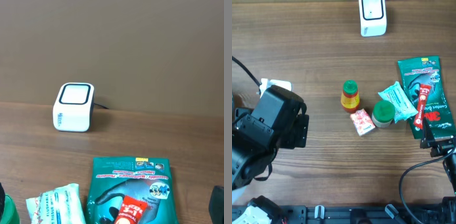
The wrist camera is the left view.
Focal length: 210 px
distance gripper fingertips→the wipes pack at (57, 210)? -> approximately 204 mm
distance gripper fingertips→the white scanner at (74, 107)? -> approximately 421 mm
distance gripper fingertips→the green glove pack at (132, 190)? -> approximately 239 mm
